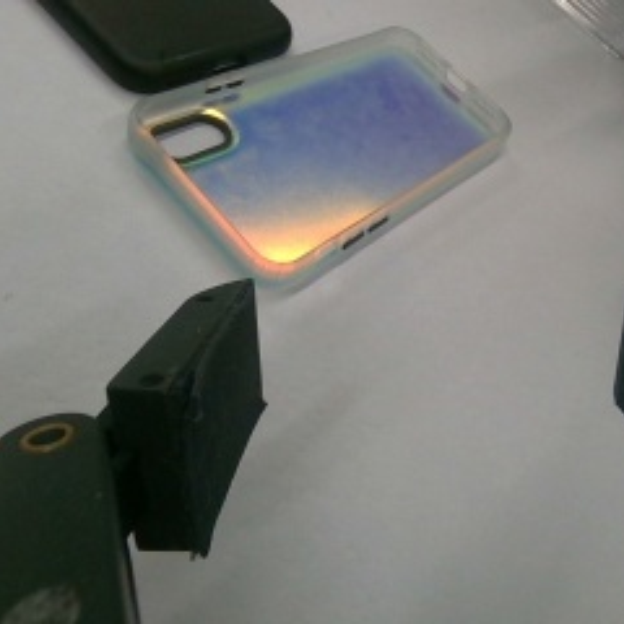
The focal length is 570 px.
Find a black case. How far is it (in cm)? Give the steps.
Position in the image: (162, 45)
Endpoints: (84, 46), (287, 46)
Apparent size = 287 - 84 = 203 px
Physical size ≈ 7.4 cm
Distance = focal length × physical size / apparent size = 570 × 7.4 / 203 = 20.8 cm
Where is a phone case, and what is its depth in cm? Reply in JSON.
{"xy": [357, 126], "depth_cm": 22.4}
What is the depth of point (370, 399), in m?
0.17
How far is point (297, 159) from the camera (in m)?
0.20
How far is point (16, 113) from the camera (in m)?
0.17
